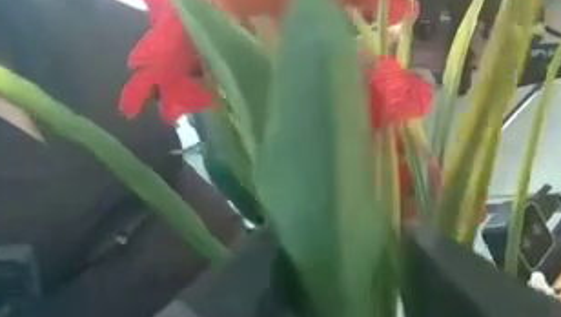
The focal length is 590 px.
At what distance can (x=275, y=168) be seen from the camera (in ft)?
0.30

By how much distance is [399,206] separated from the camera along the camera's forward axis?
10.4cm

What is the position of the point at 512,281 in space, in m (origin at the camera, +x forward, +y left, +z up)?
(0.075, -0.030, -0.016)

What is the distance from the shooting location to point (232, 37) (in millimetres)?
92

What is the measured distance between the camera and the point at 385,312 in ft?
0.33

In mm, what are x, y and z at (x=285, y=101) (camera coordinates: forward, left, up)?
(88, -1, 9)

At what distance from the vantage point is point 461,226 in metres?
0.11

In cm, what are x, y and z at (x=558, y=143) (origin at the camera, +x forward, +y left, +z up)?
(67.9, -32.7, 1.8)

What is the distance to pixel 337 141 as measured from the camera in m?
0.09

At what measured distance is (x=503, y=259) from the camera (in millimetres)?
458

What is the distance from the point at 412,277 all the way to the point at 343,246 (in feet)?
0.04

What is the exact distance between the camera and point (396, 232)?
4.02 inches

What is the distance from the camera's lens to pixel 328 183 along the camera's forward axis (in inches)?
3.52
